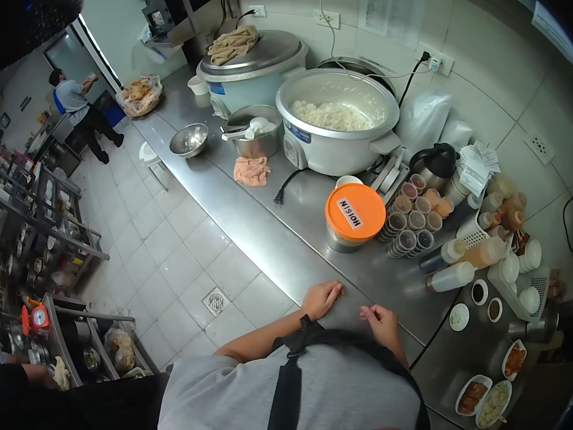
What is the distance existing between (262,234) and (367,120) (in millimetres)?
535

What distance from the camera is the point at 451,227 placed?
60.2 centimetres

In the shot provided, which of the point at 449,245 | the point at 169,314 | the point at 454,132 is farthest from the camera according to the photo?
the point at 169,314

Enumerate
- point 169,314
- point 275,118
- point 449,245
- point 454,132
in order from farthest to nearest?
1. point 169,314
2. point 275,118
3. point 454,132
4. point 449,245

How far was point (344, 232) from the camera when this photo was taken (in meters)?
0.479

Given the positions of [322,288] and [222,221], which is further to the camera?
[222,221]

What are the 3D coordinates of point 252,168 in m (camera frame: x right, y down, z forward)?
(-0.114, -0.160, 0.732)

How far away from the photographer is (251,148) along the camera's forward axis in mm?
749

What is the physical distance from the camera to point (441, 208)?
21.01 inches

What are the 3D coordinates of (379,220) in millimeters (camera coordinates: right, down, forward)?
(213, 11, 474)

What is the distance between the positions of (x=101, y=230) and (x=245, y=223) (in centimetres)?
200.6

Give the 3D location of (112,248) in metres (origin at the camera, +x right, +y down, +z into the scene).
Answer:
(-1.596, 0.288, 1.535)

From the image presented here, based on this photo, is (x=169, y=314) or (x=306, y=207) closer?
(x=306, y=207)

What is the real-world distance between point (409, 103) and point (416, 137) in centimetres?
12.7

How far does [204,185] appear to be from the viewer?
0.779 meters

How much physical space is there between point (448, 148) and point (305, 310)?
589mm

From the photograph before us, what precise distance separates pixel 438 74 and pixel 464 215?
18.15 inches

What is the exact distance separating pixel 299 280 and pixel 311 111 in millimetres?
500

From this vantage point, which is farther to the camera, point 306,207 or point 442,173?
point 306,207

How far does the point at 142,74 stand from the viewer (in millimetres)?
1009

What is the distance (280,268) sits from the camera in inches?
23.82

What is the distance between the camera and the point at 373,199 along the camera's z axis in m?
0.497

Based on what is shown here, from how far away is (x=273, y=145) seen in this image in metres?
0.762
